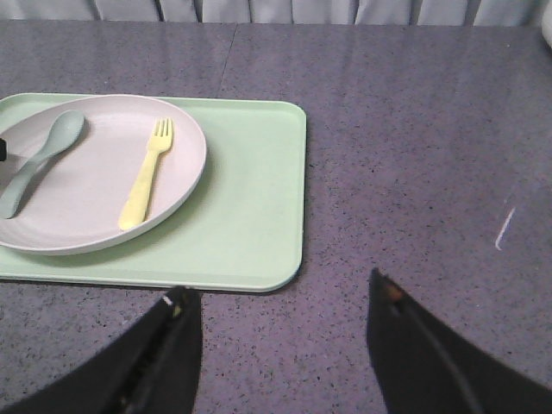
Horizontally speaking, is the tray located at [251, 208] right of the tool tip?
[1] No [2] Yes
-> [1] No
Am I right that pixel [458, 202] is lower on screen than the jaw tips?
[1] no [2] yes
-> [1] no
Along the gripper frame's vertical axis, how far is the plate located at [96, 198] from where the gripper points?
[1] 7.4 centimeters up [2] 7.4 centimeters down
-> [2] 7.4 centimeters down
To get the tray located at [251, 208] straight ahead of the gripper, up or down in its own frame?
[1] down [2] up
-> [1] down
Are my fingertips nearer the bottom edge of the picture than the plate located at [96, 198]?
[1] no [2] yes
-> [2] yes
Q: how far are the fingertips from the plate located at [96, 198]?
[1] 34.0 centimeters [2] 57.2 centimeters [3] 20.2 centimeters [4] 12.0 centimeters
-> [1] 34.0 centimeters
